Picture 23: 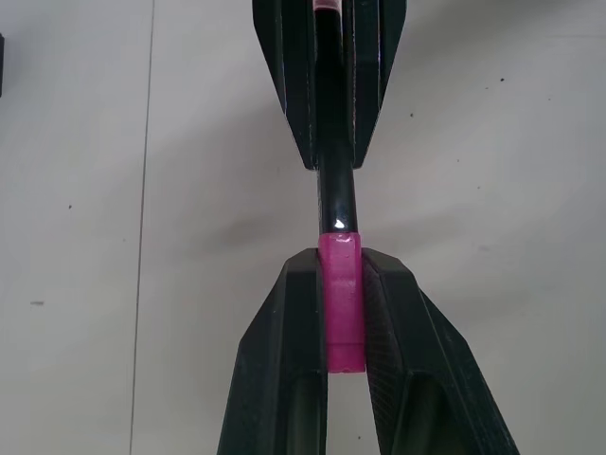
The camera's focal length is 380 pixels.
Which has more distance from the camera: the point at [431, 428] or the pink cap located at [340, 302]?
pink cap located at [340, 302]
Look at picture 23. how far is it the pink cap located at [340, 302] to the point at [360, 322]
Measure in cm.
0.7
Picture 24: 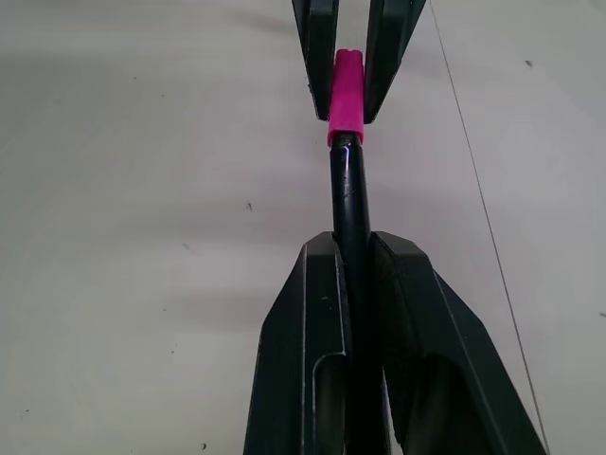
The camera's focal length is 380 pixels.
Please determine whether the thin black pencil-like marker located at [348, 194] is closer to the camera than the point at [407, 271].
no
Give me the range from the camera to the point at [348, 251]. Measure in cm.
8.8
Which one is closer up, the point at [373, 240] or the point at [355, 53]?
point at [373, 240]
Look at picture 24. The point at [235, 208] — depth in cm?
20.6
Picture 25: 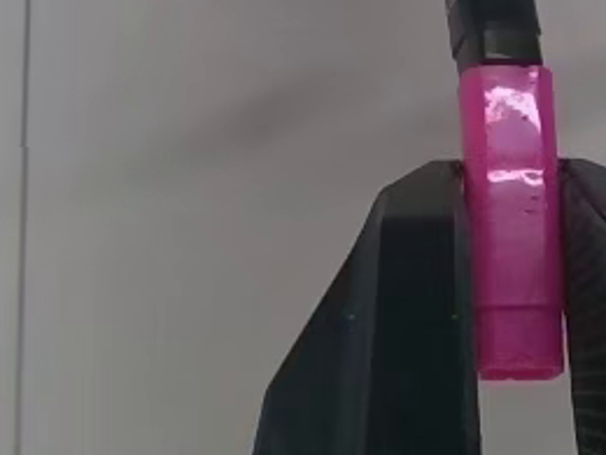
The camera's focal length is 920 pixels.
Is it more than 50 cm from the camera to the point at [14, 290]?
no
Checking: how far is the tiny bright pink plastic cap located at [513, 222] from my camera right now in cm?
9.1
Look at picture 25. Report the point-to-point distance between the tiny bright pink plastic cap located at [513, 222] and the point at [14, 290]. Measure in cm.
17.4
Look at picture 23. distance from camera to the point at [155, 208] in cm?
23.0
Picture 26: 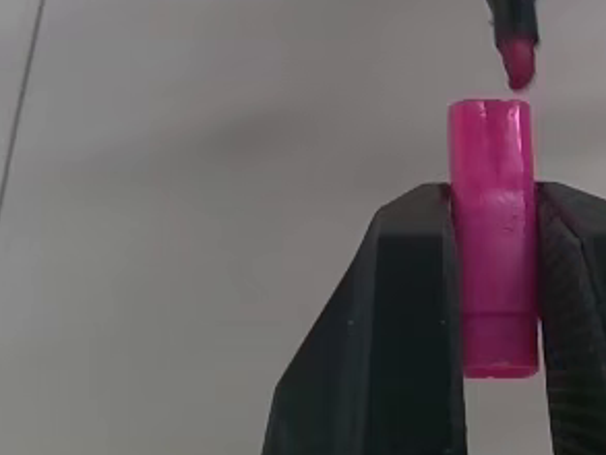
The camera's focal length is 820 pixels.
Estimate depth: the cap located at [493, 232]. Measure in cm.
9.2
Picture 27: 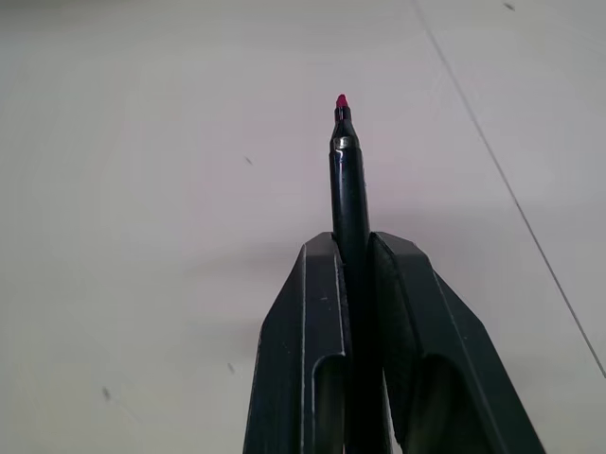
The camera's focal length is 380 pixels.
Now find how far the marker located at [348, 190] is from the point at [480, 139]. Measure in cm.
18.4
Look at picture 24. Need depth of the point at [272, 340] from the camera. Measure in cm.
6.2
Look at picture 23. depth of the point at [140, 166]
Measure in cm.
24.4
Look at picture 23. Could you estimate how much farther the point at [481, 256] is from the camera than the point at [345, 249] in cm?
6.7
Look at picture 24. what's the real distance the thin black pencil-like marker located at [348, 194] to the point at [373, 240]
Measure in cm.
1.4
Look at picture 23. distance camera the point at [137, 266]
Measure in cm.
22.0
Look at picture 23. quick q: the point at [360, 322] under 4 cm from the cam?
no
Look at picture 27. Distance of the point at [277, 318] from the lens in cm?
6.7
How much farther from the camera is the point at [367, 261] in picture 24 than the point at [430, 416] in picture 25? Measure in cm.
2.4
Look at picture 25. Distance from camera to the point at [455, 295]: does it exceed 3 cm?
yes
